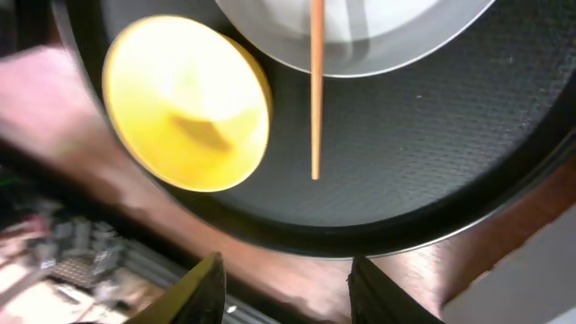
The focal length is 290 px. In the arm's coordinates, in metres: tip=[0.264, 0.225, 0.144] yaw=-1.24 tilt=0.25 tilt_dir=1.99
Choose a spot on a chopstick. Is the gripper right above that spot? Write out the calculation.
Chopstick: pixel (316, 90)
Spot straight below the gripper: (334, 124)
Error right in the image: about -0.012 m
Error up in the image: about 0.030 m
Image right, in the arm's axes = (cos(yaw), sin(yaw)) = (cos(-1.24), sin(-1.24)) = (0.325, -0.946)
Image up, in the arm's axes = (-sin(yaw), cos(yaw)) = (0.946, 0.325)
Move = error right * image right + error up * image up = -0.012 * (0.325, -0.946) + 0.030 * (0.946, 0.325) = (0.024, 0.021) m
Goal = tip + move = (0.264, 0.225) + (0.024, 0.021) = (0.288, 0.246) m
Length of the move = sqrt(0.024^2 + 0.021^2) = 0.032 m
Lined up (within 0.02 m)? 0.032 >= 0.02, so no
